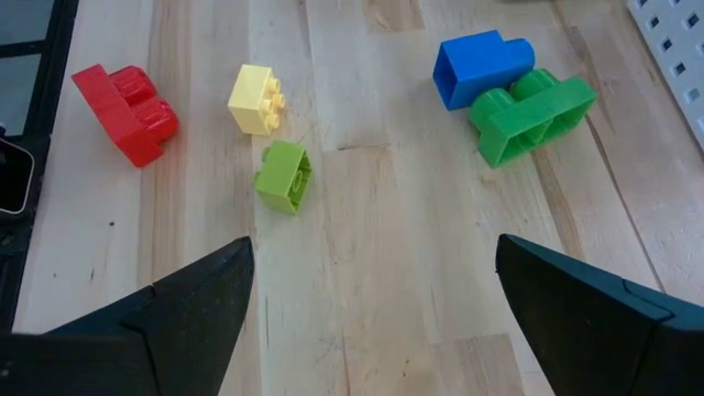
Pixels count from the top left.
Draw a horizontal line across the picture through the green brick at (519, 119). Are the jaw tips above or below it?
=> Below
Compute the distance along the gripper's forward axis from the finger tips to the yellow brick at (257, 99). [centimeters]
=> Approximately 12.5cm
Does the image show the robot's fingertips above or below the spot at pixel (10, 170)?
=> Below
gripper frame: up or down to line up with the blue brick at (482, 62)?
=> Up
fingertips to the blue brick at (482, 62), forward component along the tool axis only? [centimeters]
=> Approximately 13.7cm
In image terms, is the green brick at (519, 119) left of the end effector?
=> Nope
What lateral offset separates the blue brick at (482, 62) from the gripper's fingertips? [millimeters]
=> 69mm right
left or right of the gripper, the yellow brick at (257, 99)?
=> Left
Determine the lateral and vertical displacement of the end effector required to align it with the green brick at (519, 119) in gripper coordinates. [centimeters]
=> 8.4cm right, 2.5cm up
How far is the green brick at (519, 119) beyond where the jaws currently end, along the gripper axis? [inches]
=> Approximately 4.2in
